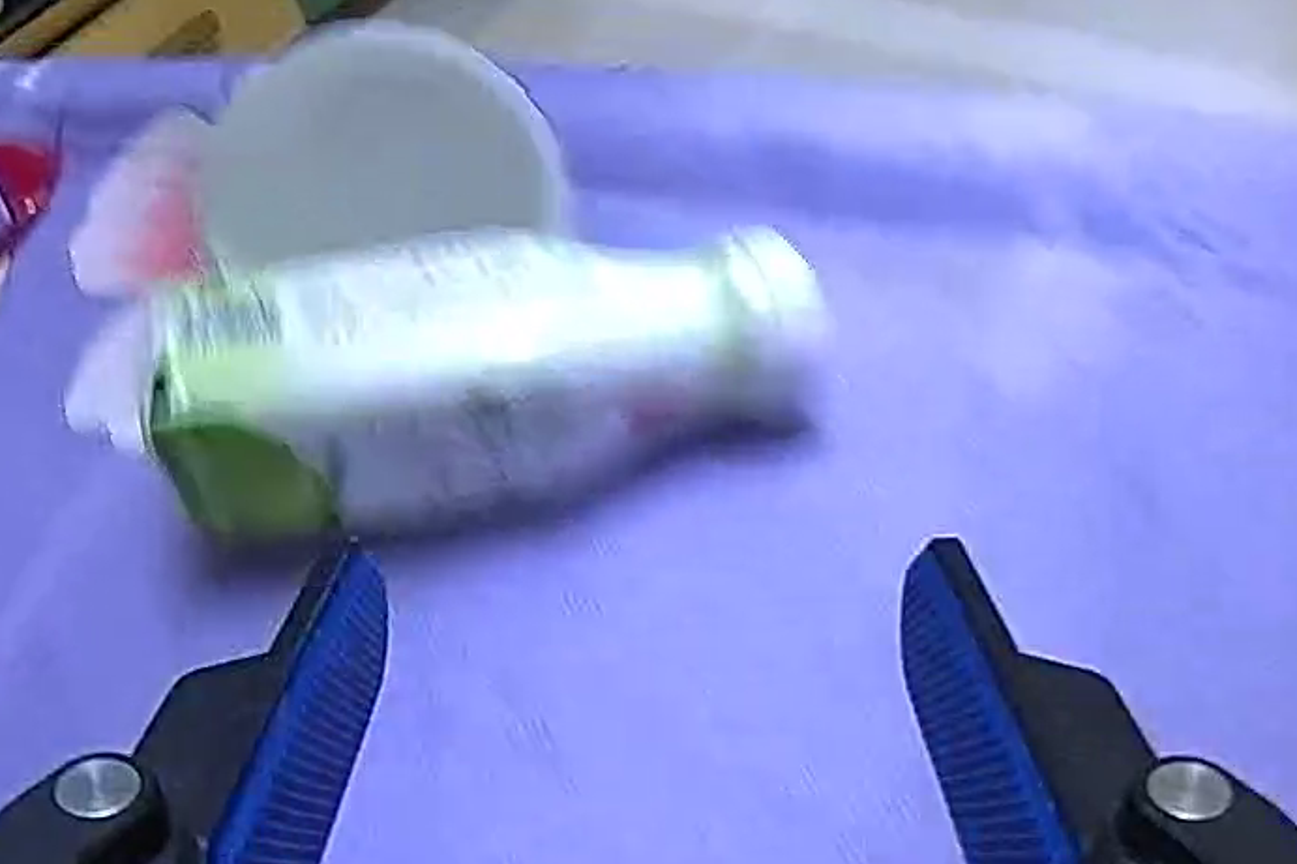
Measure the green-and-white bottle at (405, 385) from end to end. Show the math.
Actual span ≈ 15.0 cm
Edge pixels: (145, 429), (823, 316)
Span in the image = sqrt((823 - 145)^2 + (429 - 316)^2) = 687 px
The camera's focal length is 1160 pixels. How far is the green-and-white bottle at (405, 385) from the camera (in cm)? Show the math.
Distance from the camera = focal length * actual span / span in the image = 1160 * 15.0 / 687 = 25.3 cm
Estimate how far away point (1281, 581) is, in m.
0.217
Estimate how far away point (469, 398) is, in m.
0.237
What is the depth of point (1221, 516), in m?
0.232
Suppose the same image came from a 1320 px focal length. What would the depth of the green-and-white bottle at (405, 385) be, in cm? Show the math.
Distance from the camera = focal length * actual span / span in the image = 1320 * 15.0 / 687 = 28.8 cm
